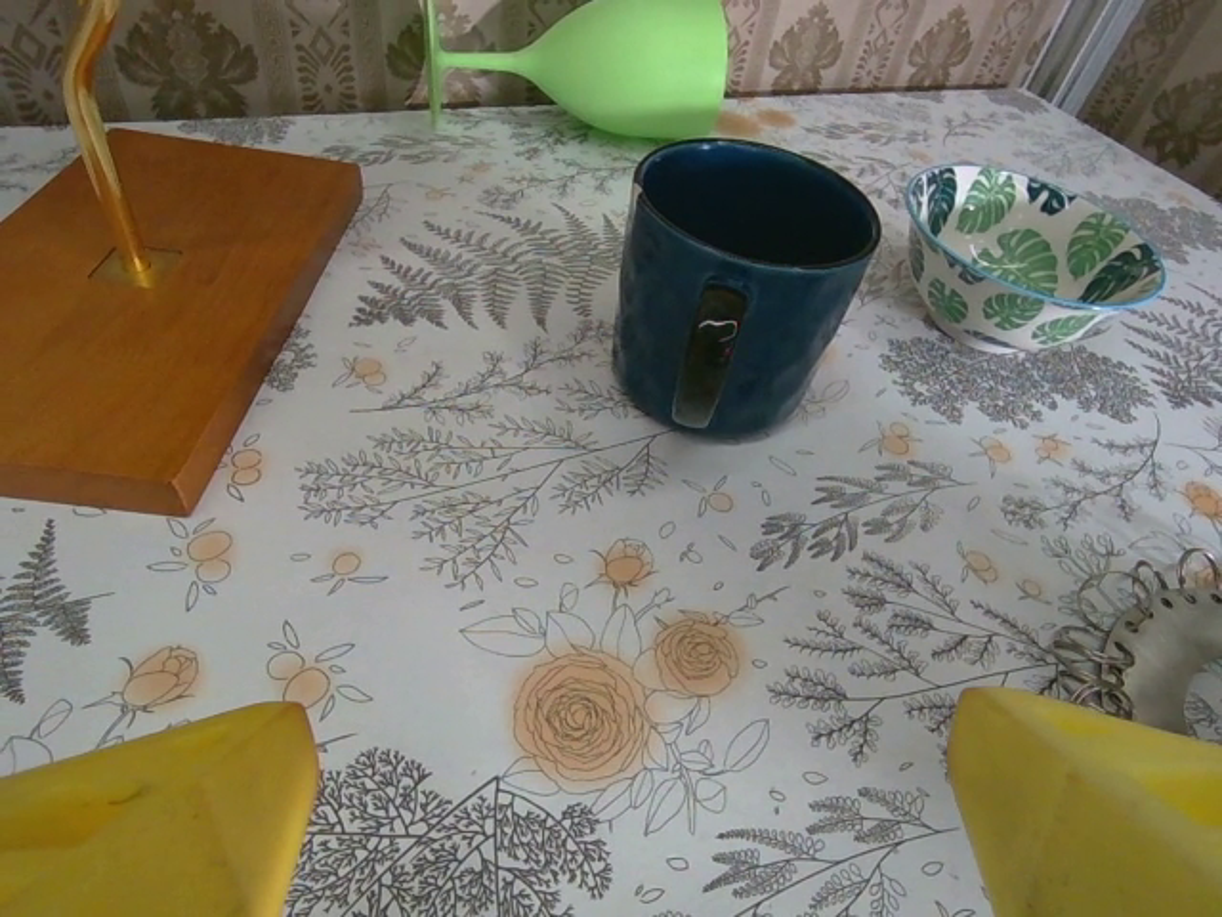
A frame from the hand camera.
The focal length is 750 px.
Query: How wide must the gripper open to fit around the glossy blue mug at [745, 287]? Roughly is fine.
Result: The physical width of the glossy blue mug at [745, 287] comes out to 82 millimetres.
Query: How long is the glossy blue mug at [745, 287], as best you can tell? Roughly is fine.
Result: From one end to the other, the glossy blue mug at [745, 287] is roughly 115 millimetres.
